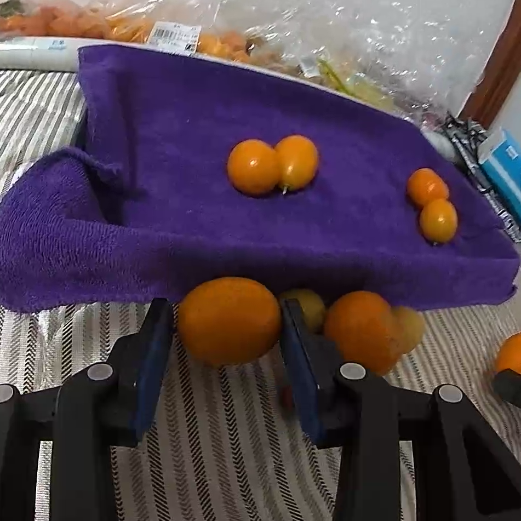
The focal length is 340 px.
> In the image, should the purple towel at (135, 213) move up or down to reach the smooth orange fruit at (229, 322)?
down
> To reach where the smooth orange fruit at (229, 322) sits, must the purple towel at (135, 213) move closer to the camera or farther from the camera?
closer
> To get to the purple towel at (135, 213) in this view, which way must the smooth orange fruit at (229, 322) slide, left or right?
left
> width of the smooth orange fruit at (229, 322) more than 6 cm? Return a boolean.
false
